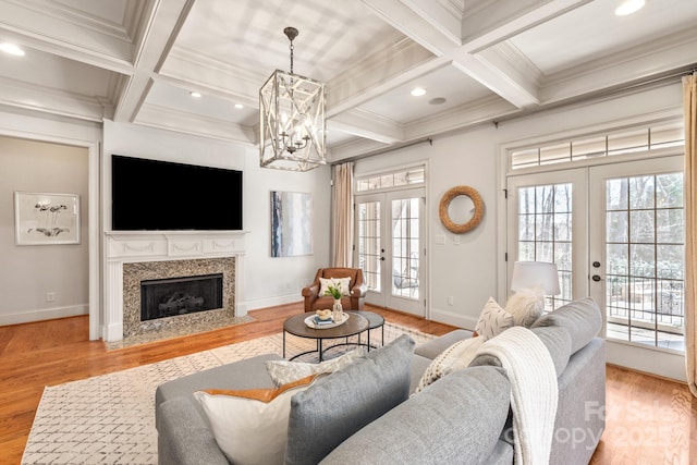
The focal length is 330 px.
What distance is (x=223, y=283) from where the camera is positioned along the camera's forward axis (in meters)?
4.88

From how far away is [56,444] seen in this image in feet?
6.73

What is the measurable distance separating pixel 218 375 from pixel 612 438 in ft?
8.25

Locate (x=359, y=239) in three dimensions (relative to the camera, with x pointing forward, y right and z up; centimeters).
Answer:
(595, 21, -12)

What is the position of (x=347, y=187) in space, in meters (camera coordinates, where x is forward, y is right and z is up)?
(5.94, -0.01, 0.80)

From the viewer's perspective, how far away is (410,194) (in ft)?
16.6

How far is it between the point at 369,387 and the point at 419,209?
412 centimetres

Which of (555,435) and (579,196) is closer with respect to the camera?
(555,435)

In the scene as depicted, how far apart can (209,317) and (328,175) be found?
10.7 ft

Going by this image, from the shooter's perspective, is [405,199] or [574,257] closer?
[574,257]

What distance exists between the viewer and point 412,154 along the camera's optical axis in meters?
4.98

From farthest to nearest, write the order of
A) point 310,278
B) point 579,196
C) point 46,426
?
point 310,278
point 579,196
point 46,426

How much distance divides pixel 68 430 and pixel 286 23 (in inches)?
126

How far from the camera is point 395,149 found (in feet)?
17.1

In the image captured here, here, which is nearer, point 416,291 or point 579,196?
point 579,196

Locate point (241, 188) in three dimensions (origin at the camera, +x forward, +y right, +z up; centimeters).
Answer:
(497, -162, 66)

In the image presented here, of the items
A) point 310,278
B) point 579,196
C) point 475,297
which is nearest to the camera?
point 579,196

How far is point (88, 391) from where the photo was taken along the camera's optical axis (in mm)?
2699

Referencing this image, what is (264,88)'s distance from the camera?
93.9 inches

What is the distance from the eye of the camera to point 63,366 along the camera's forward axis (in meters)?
3.22

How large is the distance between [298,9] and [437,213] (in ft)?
10.3

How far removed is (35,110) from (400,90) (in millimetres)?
3949

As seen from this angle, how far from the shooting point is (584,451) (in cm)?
175
